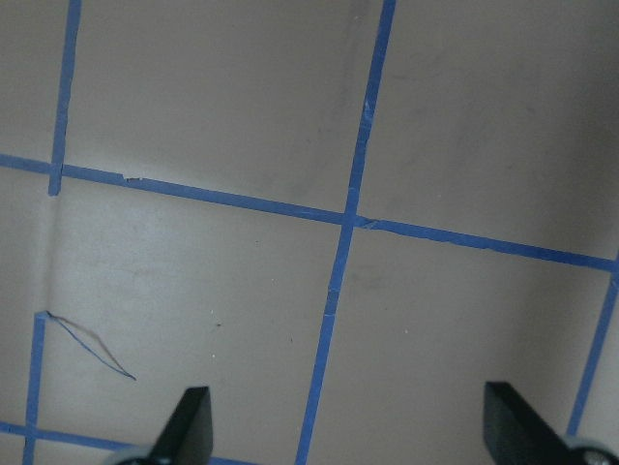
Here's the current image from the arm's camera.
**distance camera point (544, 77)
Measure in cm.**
36.1

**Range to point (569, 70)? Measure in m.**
0.361

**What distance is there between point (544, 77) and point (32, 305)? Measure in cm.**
46.8

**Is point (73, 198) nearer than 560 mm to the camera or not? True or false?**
True

